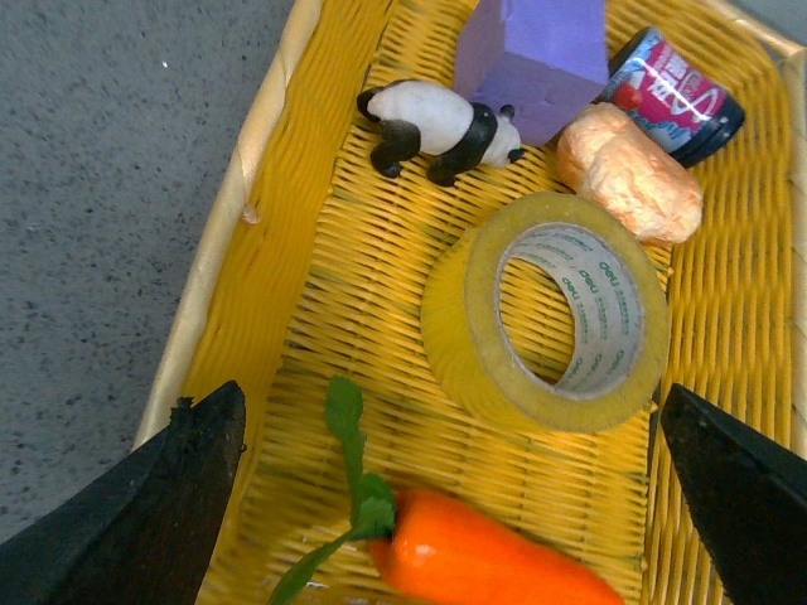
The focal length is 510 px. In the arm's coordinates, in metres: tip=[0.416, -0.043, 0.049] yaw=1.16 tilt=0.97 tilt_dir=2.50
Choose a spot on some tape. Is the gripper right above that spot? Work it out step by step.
Tape: pixel (460, 342)
Spot straight below the gripper: (325, 467)
Offset right in the image ≈ 0.045 m
Offset up in the image ≈ 0.049 m
Image right, in the arm's axes = (cos(yaw), sin(yaw)) = (cos(1.16), sin(1.16)) = (0.399, 0.917)
Image up, in the arm's axes = (-sin(yaw), cos(yaw)) = (-0.917, 0.399)
Move = offset right × image right + offset up × image up = 0.045 × (0.399, 0.917) + 0.049 × (-0.917, 0.399) = (-0.027, 0.061) m
Target = tip + move = (0.416, -0.043) + (-0.027, 0.061) = (0.389, 0.018) m
Length of the move = √((-0.027)² + 0.061²) = 0.067 m
Lined up (within 0.02 m)? 0.067 ≥ 0.02, so no
